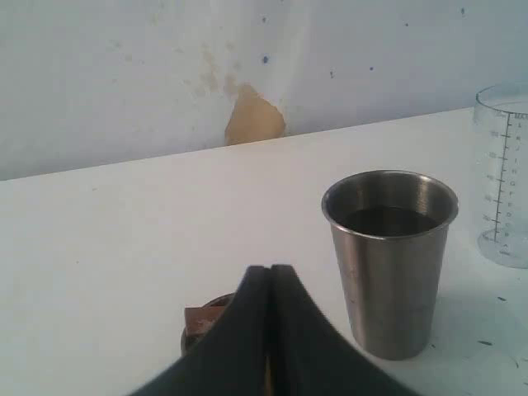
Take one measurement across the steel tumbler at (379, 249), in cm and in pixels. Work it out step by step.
True span ≈ 13.2 cm
Edge pixels: (358, 343), (397, 170)
Span in pixels = √((397 - 358)² + (343 - 170)²) = 177 px
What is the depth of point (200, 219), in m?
0.496
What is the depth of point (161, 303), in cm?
37.6
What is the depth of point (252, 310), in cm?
8.8
